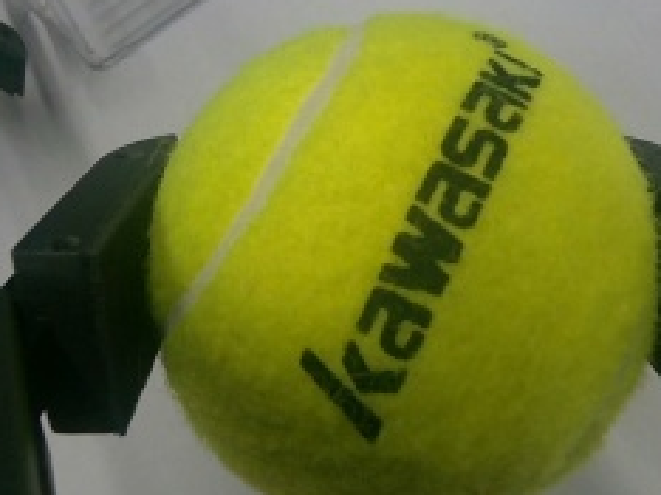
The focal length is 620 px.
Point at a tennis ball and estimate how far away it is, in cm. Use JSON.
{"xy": [405, 239], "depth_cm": 6.4}
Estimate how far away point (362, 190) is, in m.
0.065
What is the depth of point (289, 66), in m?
0.076
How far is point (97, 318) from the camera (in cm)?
7.1
